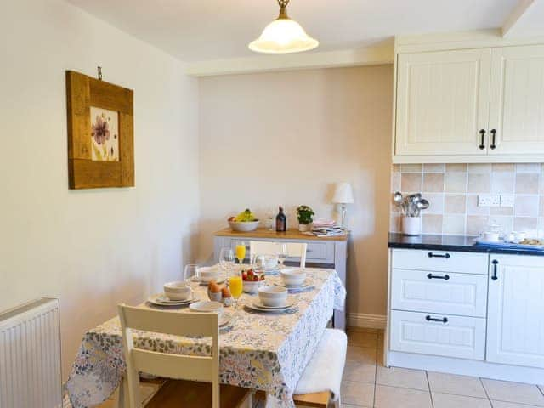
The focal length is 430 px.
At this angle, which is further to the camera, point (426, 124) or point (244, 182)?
point (244, 182)

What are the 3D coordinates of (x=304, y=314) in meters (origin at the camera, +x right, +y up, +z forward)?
(0.14, -0.47, 1.85)

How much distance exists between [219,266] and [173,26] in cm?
165

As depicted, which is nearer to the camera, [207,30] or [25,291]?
[25,291]

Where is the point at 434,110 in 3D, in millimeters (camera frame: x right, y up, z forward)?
(1154, 666, 3061)

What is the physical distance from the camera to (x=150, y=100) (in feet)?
11.0

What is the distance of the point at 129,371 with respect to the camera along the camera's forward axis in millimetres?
1569

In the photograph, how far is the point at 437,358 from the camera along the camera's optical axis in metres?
2.99

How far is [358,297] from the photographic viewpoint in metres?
3.83

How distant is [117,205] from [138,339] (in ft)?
5.07

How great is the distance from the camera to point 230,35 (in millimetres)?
3135

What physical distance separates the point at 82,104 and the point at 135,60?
0.73m

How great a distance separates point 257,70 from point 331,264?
1767 mm

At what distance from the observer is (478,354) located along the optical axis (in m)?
2.89

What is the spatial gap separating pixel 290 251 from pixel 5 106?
186 cm

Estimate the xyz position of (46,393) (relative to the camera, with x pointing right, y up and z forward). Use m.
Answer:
(-1.15, -0.97, 2.21)

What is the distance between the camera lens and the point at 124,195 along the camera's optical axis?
9.98 ft

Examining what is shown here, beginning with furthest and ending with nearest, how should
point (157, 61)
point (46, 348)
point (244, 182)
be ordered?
point (244, 182), point (157, 61), point (46, 348)

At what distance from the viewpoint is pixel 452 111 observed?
303 centimetres

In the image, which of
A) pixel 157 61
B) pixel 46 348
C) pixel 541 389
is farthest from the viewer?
pixel 157 61

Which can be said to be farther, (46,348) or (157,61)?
(157,61)

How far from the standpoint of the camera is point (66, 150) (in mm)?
2502

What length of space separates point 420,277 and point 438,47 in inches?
63.5
